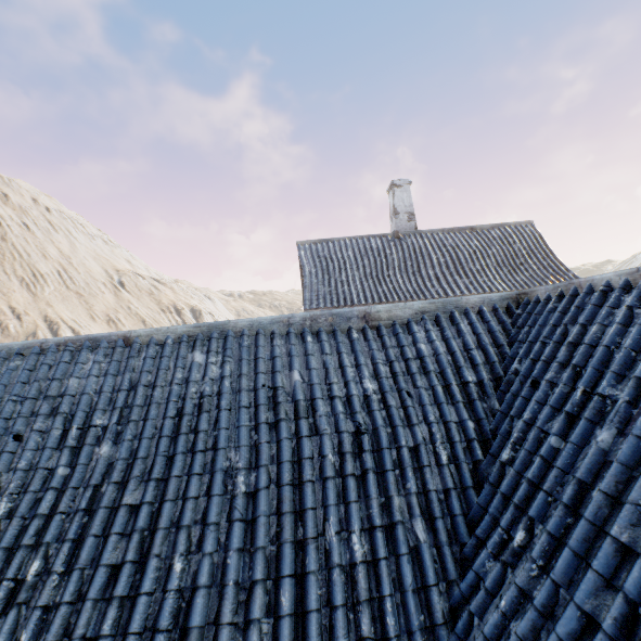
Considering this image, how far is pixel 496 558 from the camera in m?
2.54

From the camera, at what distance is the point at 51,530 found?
2.99 m

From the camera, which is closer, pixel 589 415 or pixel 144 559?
pixel 589 415

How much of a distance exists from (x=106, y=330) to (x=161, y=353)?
5990 centimetres

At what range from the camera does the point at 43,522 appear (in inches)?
121

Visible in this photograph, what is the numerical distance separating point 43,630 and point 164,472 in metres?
1.22

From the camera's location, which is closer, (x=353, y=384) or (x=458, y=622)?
(x=458, y=622)

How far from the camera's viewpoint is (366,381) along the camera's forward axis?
148 inches

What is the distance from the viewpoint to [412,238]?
1441 cm

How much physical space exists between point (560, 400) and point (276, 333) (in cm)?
291

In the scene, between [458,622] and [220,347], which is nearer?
[458,622]

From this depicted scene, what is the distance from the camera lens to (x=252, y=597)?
264 centimetres

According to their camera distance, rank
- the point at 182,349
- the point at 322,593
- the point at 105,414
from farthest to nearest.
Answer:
the point at 182,349
the point at 105,414
the point at 322,593

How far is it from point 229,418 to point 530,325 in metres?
3.40

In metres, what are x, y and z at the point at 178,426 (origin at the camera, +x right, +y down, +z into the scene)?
(-1.44, 1.08, 3.57)

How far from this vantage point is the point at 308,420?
3511 millimetres

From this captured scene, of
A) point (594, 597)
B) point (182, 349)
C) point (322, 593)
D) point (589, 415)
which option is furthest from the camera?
point (182, 349)

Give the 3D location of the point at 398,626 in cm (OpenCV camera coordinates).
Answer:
(56, 220, 250)

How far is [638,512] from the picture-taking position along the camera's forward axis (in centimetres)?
185

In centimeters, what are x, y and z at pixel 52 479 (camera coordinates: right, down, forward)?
(-246, 147, 326)

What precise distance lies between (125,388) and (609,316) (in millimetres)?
4678

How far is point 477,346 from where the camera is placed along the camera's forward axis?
400 cm

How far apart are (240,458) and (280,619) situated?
124 cm
